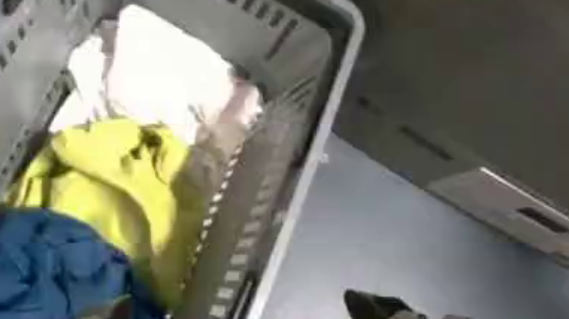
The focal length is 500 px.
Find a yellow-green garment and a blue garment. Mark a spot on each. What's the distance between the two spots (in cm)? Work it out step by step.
Yellow-green garment: at (106, 176), depth ≈ 48.2 cm
Blue garment: at (47, 272), depth ≈ 46.8 cm
Difference in the image plane ≈ 10.6 cm
Depth difference = 48.2 - 46.8 = 1.4 cm
Distance = √(difference in the image plane² + depth difference²) = √(10.6² + 1.4²) = 10.7 cm
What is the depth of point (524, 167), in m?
0.568
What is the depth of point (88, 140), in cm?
49.6
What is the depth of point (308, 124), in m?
0.438
